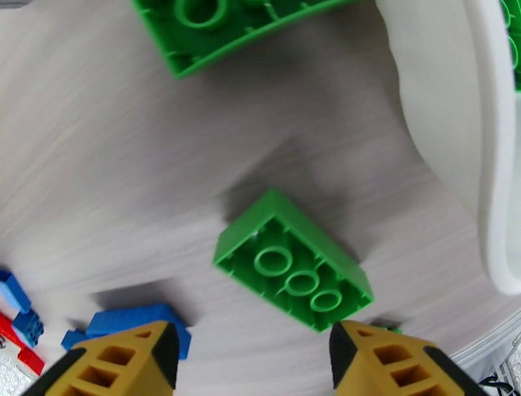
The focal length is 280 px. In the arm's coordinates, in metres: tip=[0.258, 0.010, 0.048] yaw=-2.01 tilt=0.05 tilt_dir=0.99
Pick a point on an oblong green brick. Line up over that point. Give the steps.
Oblong green brick: at (294, 270)
Going straight down, the gripper lands at: (265, 309)
Gap right in the image ≈ 0.010 m
Gap up in the image ≈ 0.018 m
Image right, in the arm's axes = (cos(yaw), sin(yaw)) = (cos(-2.01), sin(-2.01)) = (-0.425, -0.905)
Image up, in the arm's axes = (-sin(yaw), cos(yaw)) = (0.905, -0.425)
Move = gap right × image right + gap up × image up = 0.010 × (-0.425, -0.905) + 0.018 × (0.905, -0.425) = (0.012, -0.017) m
New position = tip + move = (0.258, 0.010) + (0.012, -0.017) = (0.270, -0.007) m
Length of the move = √(0.012² + (-0.017)²) = 0.021 m
Lined up before moving (within 0.02 m)? 0.021 ≥ 0.02, so no
